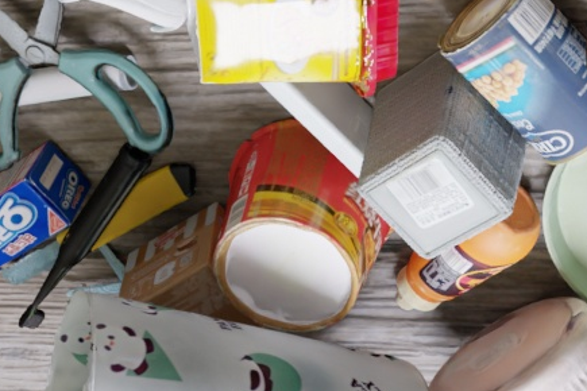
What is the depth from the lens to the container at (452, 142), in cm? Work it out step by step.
Opposite edges: (378, 91), (506, 217)
Real size across the line of sight ≈ 12.3 cm
Size in the image = √((506 − 378)² + (217 − 91)²) = 180 px
Focal length ≈ 1240 px
Depth = focal length × real size / size in the image = 1240 × 12.3 / 180 = 84.7 cm
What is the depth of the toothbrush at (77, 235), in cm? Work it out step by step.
Opposite edges: (140, 149), (21, 327)
Real size across the line of sight ≈ 17.6 cm
Size in the image = √((140 − 21)² + (327 − 149)²) = 214 px
Depth = focal length × real size / size in the image = 1240 × 17.6 / 214 = 102.0 cm
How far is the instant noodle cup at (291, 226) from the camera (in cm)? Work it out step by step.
Opposite edges: (295, 121), (296, 332)
Real size across the line of sight ≈ 15.9 cm
Size in the image = √((296 − 295)² + (332 − 121)²) = 211 px
Depth = focal length × real size / size in the image = 1240 × 15.9 / 211 = 93.4 cm
